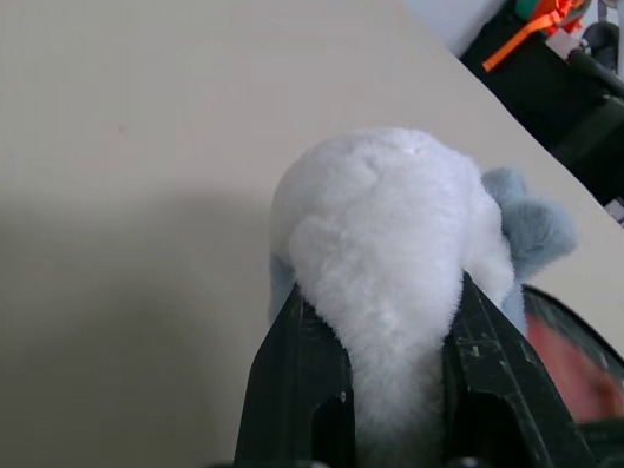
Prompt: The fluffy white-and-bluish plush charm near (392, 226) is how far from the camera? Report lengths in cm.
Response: 7.1 cm

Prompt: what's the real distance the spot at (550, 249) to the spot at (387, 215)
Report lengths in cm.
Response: 5.5 cm

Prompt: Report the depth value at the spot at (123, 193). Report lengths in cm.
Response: 15.7 cm

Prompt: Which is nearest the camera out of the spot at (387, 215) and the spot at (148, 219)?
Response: the spot at (387, 215)

